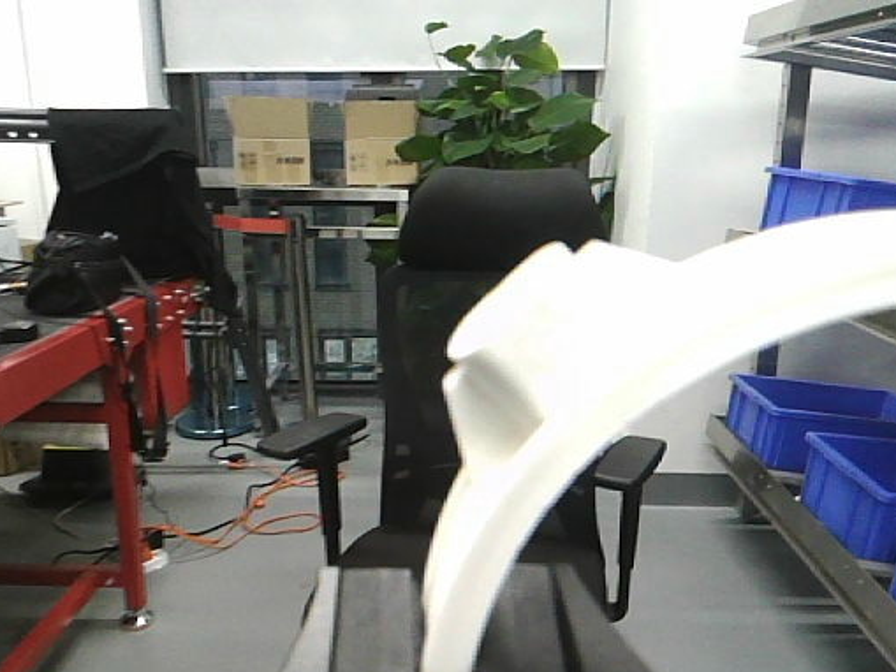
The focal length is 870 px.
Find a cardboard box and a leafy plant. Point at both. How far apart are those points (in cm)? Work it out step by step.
Cardboard box: at (270, 124), depth ≈ 295.6 cm
Leafy plant: at (504, 124), depth ≈ 293.3 cm
Difference across the image ≈ 79.1 cm
Depth difference = 295.6 − 293.3 = 2.3 cm
Distance = √(difference across the image² + depth difference²) = √(79.1² + 2.3²) = 79.1 cm
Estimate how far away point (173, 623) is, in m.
2.123
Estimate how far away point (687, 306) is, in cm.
8.3
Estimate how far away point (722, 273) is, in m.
0.083
